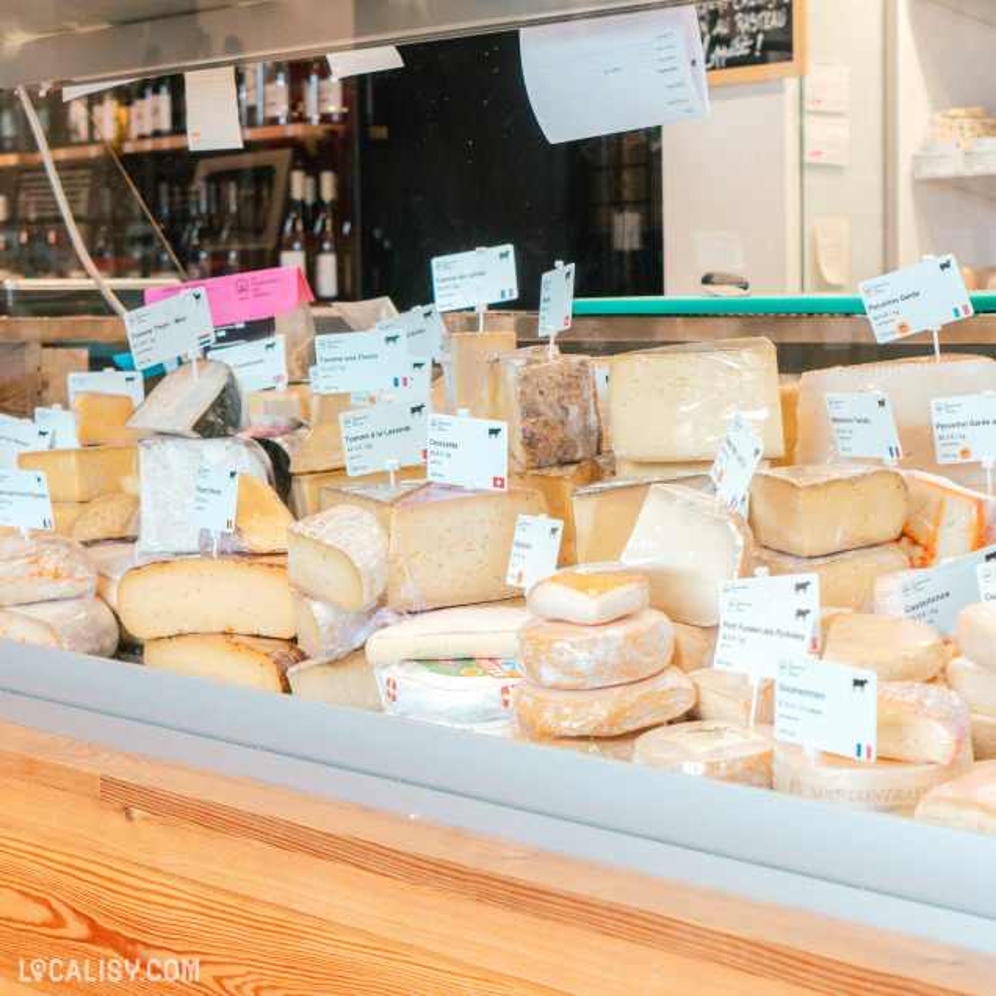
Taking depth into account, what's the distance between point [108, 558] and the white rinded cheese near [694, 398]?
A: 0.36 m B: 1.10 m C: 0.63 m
C
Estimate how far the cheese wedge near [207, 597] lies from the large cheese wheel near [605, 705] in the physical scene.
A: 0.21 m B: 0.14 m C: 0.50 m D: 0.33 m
C
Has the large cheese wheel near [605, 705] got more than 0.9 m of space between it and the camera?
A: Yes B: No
A
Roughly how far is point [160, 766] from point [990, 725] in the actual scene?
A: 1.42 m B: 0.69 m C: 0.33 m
B
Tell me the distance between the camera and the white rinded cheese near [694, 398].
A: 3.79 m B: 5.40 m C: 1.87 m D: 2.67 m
C
